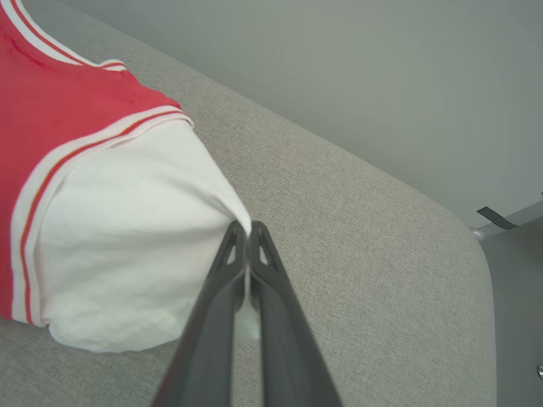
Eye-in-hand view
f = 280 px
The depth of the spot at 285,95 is 54 centimeters.
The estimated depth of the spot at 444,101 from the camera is 43 centimeters.
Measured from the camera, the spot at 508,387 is 74 centimeters away.
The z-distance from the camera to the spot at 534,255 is 105 centimeters.
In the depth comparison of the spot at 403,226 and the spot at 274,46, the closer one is the spot at 403,226.
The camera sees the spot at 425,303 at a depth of 30 centimeters.
